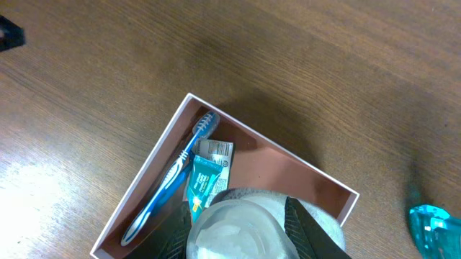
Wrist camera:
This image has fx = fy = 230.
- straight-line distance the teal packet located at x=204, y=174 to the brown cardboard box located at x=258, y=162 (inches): 3.4
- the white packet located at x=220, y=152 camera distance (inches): 11.4
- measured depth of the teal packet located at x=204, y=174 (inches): 10.3
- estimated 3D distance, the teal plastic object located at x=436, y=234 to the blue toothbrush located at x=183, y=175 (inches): 11.4
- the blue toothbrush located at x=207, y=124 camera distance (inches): 10.9
